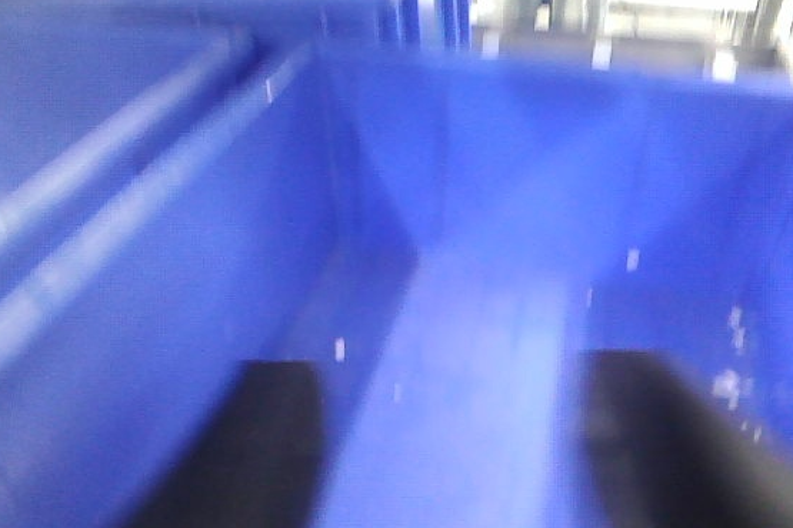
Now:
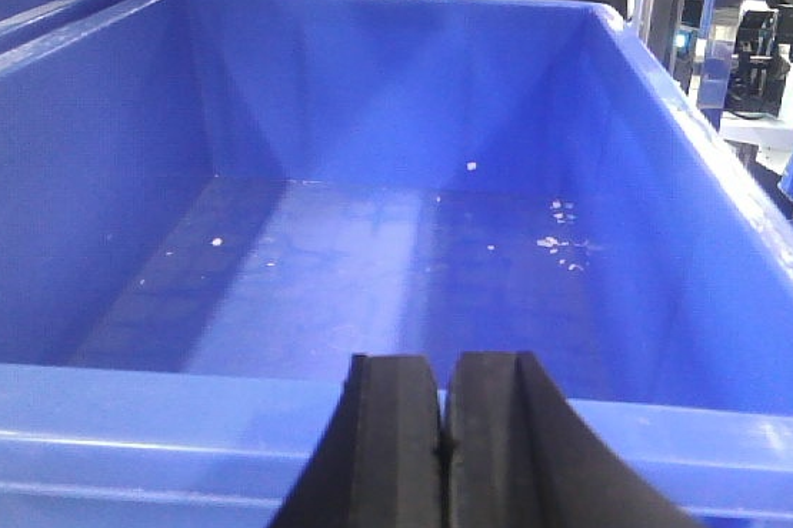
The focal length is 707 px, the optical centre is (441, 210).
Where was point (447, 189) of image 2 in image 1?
[602, 279]
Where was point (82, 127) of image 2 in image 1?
[199, 266]
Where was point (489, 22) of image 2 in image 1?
[676, 105]
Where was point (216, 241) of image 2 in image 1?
[340, 347]
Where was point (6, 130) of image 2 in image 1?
[112, 316]
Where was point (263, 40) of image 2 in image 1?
[401, 109]
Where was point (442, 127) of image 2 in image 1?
[602, 216]
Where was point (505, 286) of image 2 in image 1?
hidden
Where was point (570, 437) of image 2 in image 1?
on the gripper
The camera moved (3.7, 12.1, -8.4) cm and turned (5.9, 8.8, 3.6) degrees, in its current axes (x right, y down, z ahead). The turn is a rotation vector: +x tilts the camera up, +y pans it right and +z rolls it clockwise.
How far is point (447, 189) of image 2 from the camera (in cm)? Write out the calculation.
Match in image 1: (602, 279)
Lens distortion: small
Without the rotation = (602, 279) rotated by (-5.9, -8.8, -3.6) degrees = (499, 344)
Disparity in y = 344 − 189 = 155 px
Pixels from centre = 344 − 210 = 134 px
Depth = (focal length × move down − pixels from centre × move ahead) ÷ disparity = (707 × 12.1 − 134 × (-8.4)) ÷ 155 = (8554.7 − (-1125.6)) ÷ 155 = 9680.3 ÷ 155 = 62.5 cm
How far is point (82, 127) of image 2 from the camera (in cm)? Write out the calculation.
Match in image 1: (199, 266)
Lens distortion: small
Without the rotation = (199, 266) rotated by (-5.9, -8.8, -3.6) degrees = (72, 367)
Disparity in y = 367 − 127 = 240 px
Pixels from centre = 367 − 210 = 157 px
Depth = (focal length × move down − pixels from centre × move ahead) ÷ disparity = (707 × 12.1 − 157 × (-8.4)) ÷ 240 = (8554.7 − (-1318.8)) ÷ 240 = 9873.5 ÷ 240 = 41.1 cm
